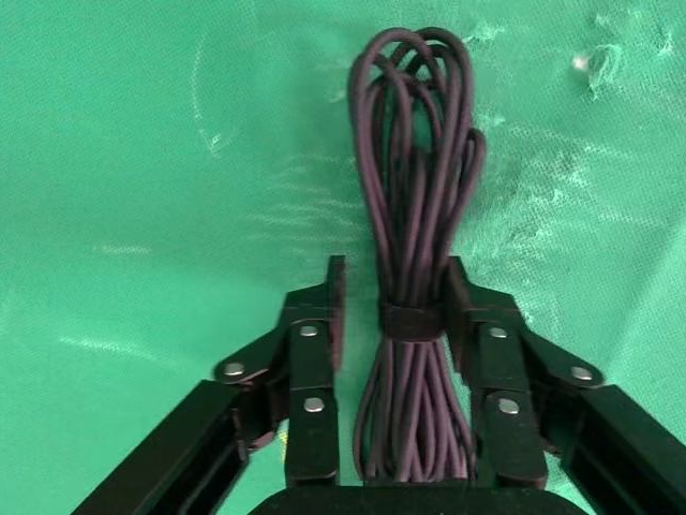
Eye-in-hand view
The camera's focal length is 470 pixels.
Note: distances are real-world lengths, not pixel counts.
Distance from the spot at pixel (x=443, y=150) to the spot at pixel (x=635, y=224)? It comes to 80 millimetres.
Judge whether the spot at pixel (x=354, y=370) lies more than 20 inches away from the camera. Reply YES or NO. NO.
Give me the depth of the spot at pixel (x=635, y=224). Approximately 161 millimetres.
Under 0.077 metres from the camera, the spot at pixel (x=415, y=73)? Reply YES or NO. NO.
